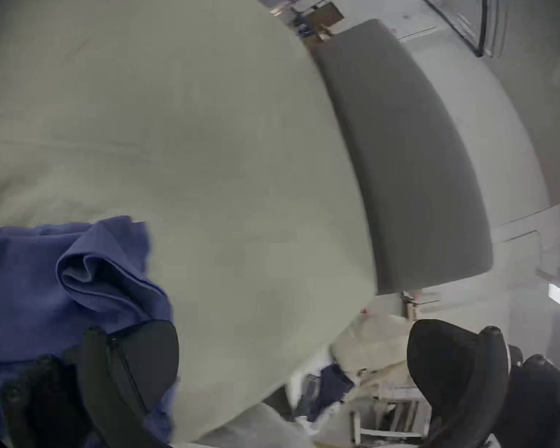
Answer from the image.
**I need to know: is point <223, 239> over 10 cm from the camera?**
Yes.

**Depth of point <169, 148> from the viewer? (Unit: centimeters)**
21.7 cm or so.

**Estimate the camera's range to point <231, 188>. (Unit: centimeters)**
It's 28.6 cm away.

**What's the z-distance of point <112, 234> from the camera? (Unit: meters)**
That's 0.149 m.

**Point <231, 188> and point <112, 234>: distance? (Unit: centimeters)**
Looks like 17.1 cm.

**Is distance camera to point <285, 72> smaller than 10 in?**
No.

